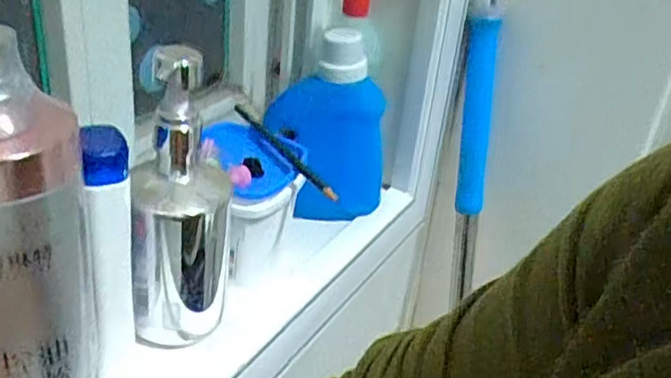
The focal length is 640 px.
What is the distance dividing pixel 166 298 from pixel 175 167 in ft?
0.328

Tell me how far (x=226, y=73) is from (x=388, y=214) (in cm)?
21.9

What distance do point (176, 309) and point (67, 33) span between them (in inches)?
7.76

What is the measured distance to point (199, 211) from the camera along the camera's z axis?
411 mm

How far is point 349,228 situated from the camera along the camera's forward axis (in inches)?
24.43

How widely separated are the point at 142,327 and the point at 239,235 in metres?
0.095

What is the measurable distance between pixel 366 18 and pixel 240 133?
0.171 metres

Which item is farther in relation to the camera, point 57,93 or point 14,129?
point 57,93

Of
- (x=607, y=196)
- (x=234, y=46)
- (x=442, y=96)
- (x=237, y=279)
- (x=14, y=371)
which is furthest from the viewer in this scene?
(x=442, y=96)

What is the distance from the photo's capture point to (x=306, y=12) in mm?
588

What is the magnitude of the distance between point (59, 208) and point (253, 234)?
0.203 meters

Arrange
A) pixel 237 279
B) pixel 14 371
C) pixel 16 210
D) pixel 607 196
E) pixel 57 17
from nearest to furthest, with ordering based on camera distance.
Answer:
pixel 607 196, pixel 16 210, pixel 14 371, pixel 57 17, pixel 237 279

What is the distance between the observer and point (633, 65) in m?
0.836

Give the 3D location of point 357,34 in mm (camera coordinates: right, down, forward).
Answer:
(20, -147, 612)

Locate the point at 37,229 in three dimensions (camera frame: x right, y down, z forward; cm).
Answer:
(-13.7, 1.9, 29.5)

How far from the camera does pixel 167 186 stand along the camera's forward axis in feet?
1.317

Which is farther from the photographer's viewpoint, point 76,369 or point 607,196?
point 76,369

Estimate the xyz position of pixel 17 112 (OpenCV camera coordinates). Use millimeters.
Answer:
(-143, -34, 288)

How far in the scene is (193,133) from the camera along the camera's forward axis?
0.398 m

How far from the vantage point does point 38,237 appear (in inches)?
11.66

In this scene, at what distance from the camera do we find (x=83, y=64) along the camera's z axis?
41.5 cm

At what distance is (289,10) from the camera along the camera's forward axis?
23.77 inches

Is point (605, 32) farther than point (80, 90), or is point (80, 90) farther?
point (605, 32)
